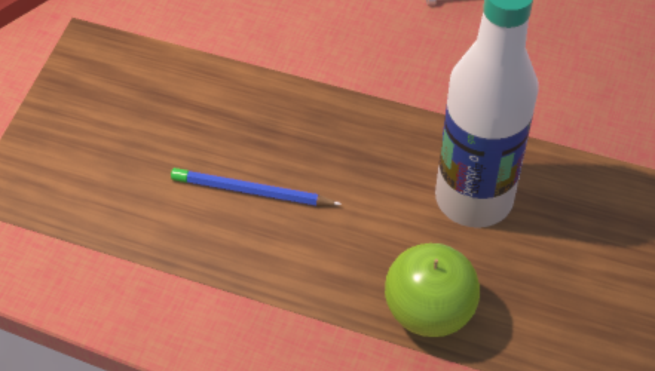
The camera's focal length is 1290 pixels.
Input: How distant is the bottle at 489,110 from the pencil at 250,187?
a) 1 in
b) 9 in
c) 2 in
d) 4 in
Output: b
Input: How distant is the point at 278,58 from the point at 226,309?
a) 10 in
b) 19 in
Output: a
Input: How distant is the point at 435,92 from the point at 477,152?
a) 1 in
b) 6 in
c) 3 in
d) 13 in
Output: b
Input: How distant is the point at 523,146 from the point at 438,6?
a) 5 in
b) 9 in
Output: b
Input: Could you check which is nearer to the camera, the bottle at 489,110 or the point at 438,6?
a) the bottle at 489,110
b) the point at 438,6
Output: a
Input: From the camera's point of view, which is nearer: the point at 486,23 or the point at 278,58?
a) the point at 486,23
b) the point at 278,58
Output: a
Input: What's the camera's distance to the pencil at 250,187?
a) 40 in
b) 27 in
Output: a
